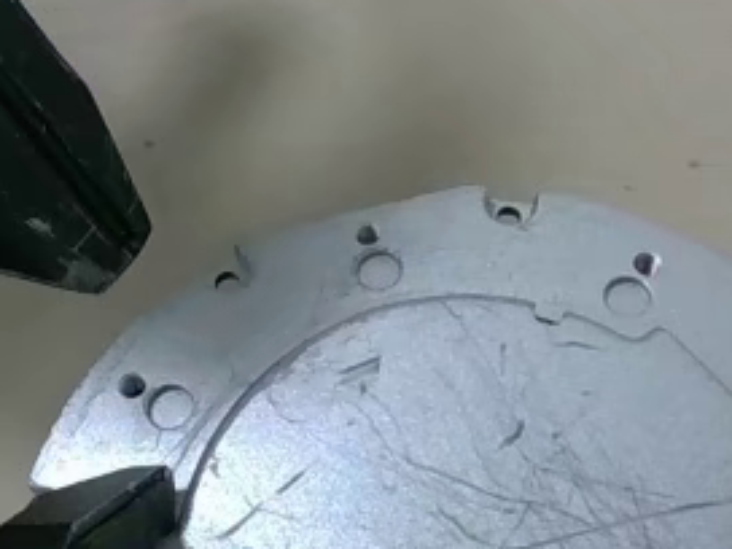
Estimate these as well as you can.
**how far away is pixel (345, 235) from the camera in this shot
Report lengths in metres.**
The depth is 0.11 metres.

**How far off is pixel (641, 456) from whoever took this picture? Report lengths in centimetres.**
Somewhere near 10 centimetres.

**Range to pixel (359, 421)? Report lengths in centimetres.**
Roughly 10 centimetres.

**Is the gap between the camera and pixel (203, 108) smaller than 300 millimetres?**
Yes

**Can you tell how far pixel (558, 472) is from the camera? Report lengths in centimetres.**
I'd say 10 centimetres.

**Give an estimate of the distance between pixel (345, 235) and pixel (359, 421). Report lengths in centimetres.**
Roughly 2 centimetres.

